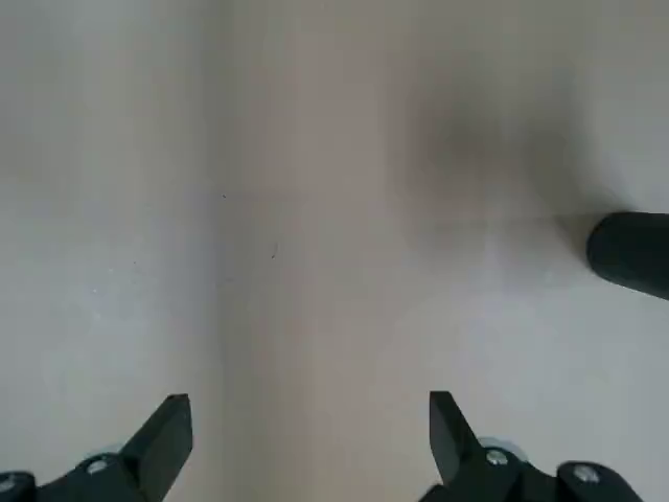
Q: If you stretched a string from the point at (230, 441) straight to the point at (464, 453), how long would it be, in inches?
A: approx 21.9in
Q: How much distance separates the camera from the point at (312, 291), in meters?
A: 0.546m, roughly.
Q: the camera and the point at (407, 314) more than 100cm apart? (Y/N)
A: N.
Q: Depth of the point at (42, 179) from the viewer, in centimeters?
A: Roughly 53.5cm.
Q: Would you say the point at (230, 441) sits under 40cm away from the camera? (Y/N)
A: N.
